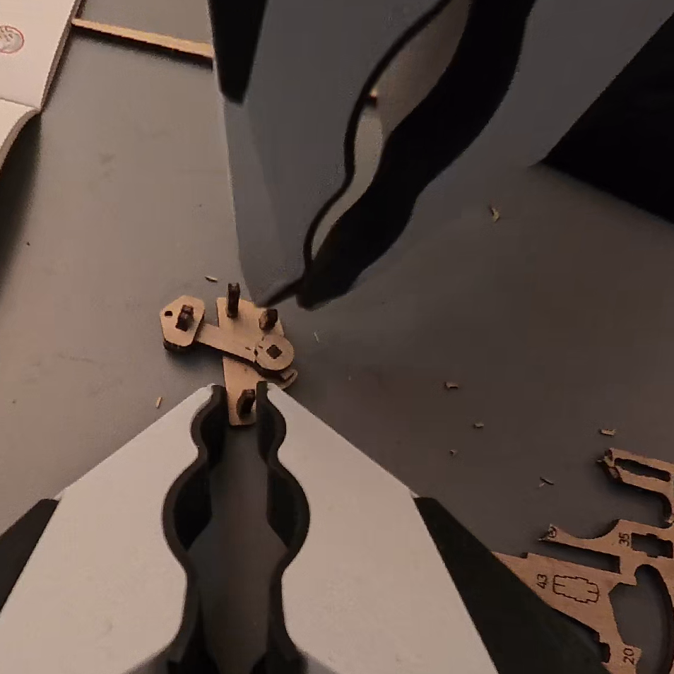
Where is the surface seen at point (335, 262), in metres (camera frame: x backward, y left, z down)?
(-0.136, 0.002, -0.015)

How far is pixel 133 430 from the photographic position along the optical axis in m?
0.141

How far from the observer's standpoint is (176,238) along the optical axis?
169mm

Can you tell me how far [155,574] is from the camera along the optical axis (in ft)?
0.240

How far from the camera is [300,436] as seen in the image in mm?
110

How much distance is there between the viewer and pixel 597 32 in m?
0.104

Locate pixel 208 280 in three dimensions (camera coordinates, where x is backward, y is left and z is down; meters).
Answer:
(-0.167, 0.039, -0.015)

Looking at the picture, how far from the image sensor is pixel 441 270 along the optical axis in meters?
0.193

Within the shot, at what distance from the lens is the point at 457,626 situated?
0.234 feet

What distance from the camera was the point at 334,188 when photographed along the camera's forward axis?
4.41 inches

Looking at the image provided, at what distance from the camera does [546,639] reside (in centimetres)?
7.1
